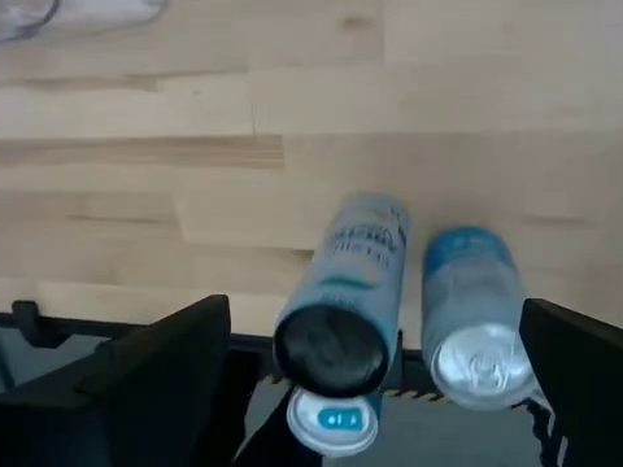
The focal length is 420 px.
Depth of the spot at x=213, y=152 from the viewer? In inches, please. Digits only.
13.4

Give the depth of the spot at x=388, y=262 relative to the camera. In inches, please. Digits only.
9.2

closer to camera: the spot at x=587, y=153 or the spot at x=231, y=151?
spot at x=587, y=153

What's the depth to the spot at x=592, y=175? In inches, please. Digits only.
11.0

